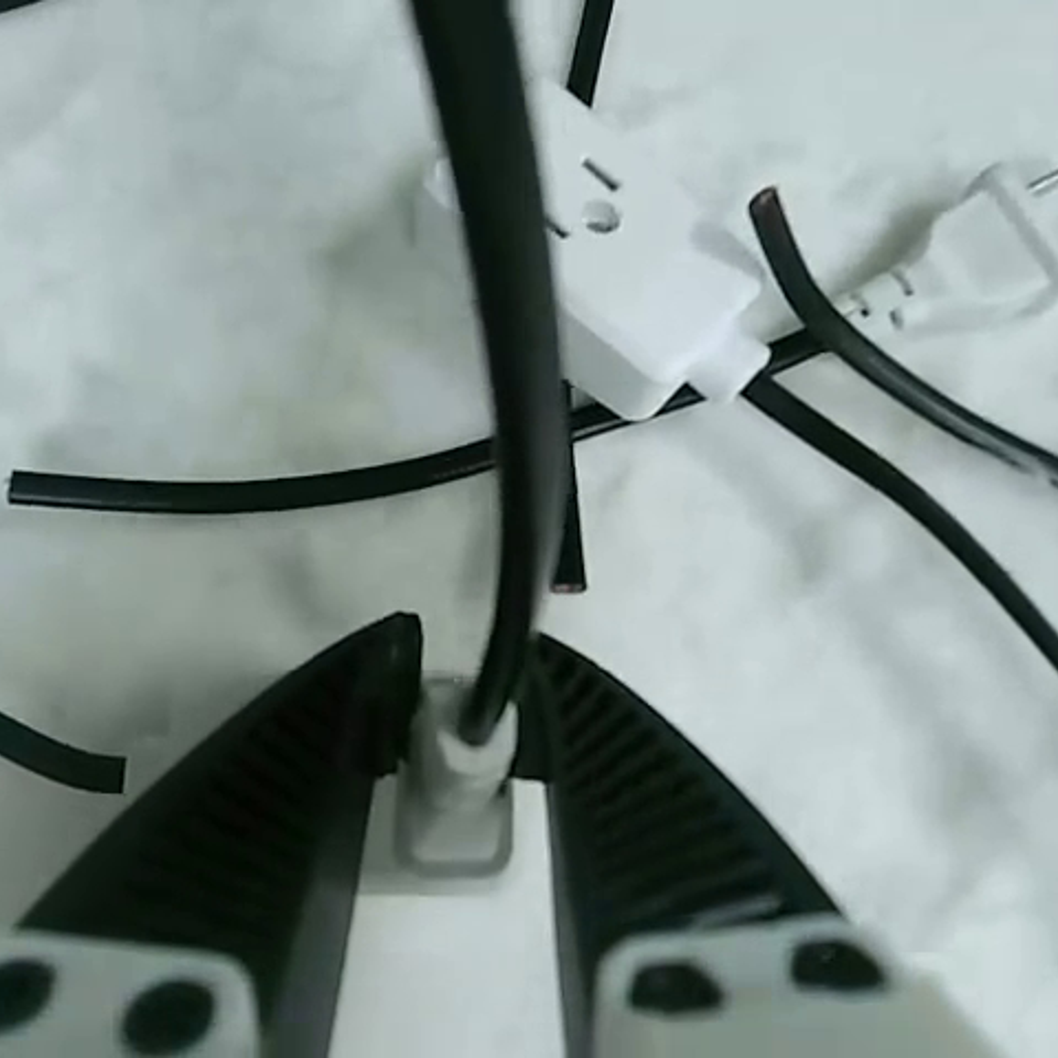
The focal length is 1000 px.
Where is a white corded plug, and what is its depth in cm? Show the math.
Pixel: (990, 263)
Edge pixels: (945, 212), (1033, 313)
Span in the image = sqrt((1033 - 945)**2 + (313 - 212)**2) = 134 px
True span ~ 2.2 cm
Distance = focal length * true span / span in the image = 1000 * 2.2 / 134 = 16.4 cm
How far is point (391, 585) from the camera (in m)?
0.16
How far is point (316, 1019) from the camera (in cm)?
9.1
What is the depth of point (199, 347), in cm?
17.0
